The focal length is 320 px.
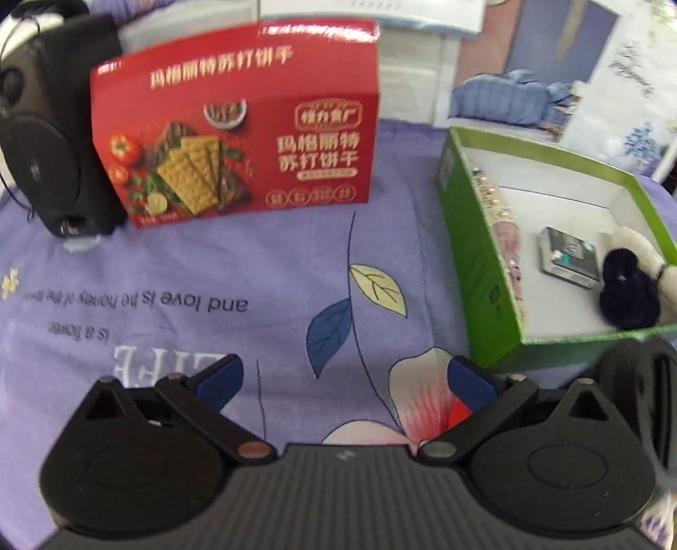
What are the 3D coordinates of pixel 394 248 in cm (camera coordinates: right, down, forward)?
(3.7, -2.6, 25.4)

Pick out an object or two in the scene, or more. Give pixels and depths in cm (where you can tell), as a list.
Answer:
- small packet (569, 256): 24.2 cm
- red cracker box (237, 122): 19.7 cm
- black speaker (46, 139)
- dark navy pompom (628, 292)
- green box (478, 270): 20.7 cm

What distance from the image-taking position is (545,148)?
0.264m

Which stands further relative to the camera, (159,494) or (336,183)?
(336,183)

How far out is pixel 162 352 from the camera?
0.191 metres

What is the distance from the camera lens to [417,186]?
0.297 m

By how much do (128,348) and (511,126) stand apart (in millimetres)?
473

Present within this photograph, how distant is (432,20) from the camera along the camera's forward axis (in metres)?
0.214

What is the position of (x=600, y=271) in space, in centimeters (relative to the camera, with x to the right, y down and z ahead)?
(27.4, -1.0, 26.3)

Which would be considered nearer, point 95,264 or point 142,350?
point 142,350

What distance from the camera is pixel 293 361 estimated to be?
198 millimetres

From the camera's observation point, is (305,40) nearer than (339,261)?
Yes

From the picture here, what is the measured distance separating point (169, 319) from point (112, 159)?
0.143 meters

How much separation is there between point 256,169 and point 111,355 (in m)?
0.187

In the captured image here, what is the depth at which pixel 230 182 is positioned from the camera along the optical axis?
0.239m

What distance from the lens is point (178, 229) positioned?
25.3cm

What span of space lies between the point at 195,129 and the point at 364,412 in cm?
23.0

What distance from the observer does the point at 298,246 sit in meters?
0.250
